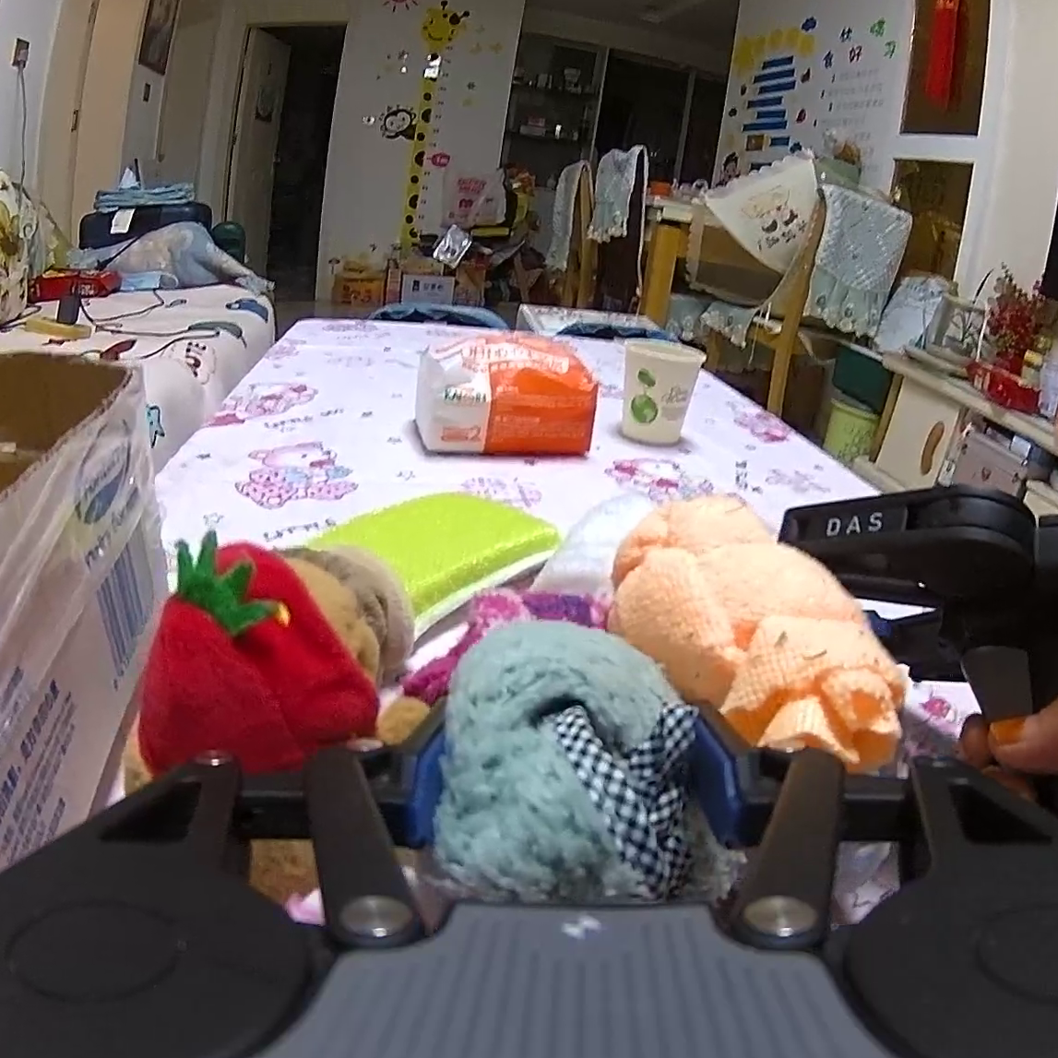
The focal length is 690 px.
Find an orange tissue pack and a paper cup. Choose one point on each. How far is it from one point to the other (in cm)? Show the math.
Orange tissue pack: at (505, 404), depth ≈ 39.9 cm
Paper cup: at (658, 390), depth ≈ 46.9 cm
Offset in the image plane ≈ 10.1 cm
Depth offset = 46.9 - 39.9 = 7.0 cm
Distance = √(offset in the image plane² + depth offset²) = √(10.1² + 7.0²) = 12.3 cm
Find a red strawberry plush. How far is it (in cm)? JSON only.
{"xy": [252, 653], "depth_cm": 11.3}
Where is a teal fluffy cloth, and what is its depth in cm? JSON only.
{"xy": [529, 718], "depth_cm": 11.3}
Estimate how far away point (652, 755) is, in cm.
11.2
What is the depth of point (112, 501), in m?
0.149
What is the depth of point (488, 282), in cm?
342.3
